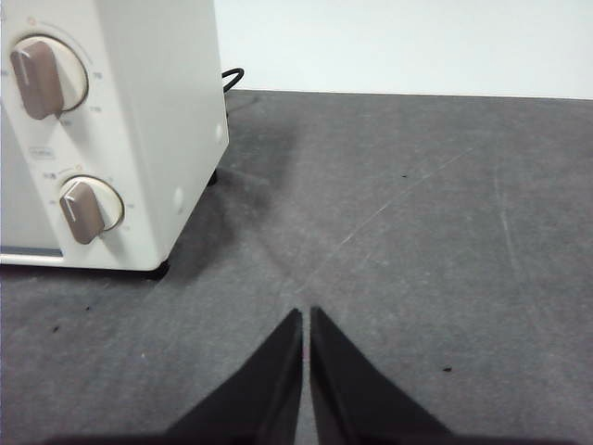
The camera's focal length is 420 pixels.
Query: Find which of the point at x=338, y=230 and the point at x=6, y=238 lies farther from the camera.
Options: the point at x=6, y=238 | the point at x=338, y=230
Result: the point at x=338, y=230
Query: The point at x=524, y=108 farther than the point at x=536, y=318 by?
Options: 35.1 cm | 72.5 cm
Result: 35.1 cm
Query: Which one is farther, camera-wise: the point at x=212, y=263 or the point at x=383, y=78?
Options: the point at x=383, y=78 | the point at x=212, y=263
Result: the point at x=383, y=78
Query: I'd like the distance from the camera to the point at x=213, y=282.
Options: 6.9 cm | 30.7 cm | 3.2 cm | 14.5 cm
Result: 30.7 cm
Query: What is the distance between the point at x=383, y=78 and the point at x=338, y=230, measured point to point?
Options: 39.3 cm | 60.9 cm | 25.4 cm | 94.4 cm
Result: 39.3 cm
